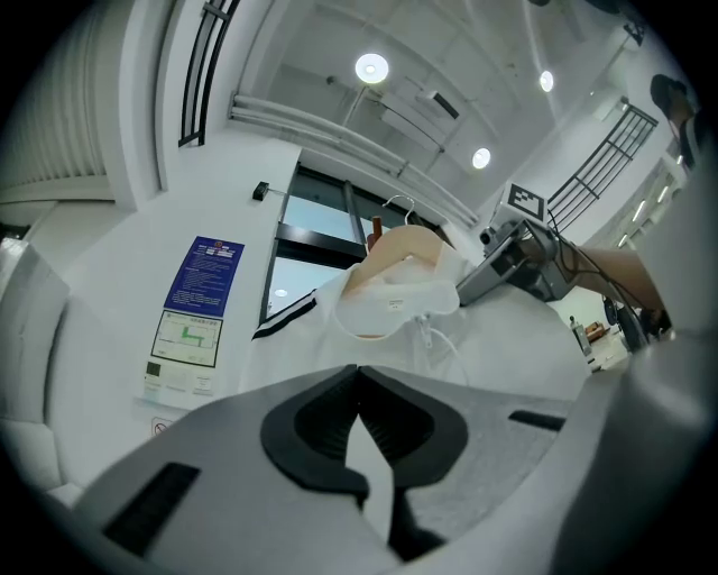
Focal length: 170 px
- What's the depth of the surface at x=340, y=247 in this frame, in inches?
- approximately 66.1 in
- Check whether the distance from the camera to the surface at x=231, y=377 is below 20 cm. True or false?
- false
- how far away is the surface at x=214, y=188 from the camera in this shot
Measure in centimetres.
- approximately 100.3 cm
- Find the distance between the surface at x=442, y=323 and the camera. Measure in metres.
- approximately 0.168 m
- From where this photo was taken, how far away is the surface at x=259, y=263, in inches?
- approximately 35.2 in
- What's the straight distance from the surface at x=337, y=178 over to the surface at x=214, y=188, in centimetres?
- approximately 233.2 cm
